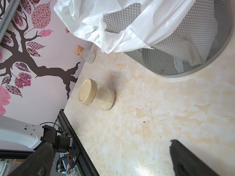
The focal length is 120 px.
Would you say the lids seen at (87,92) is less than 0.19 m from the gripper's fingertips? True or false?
False.
